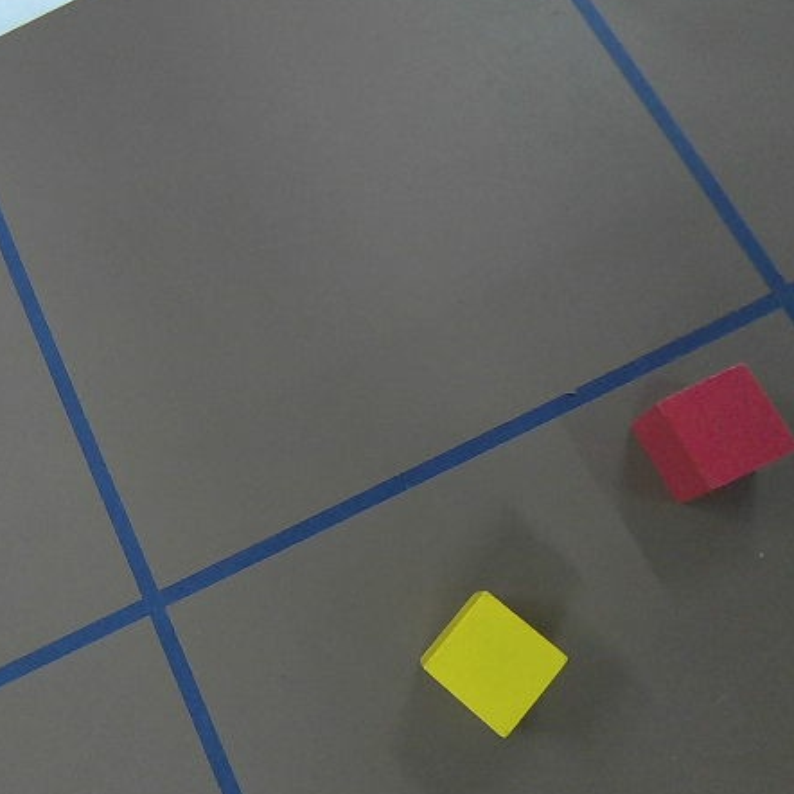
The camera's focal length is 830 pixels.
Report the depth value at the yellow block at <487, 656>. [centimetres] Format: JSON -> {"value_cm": 40.3}
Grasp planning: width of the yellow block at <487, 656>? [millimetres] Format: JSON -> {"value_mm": 52}
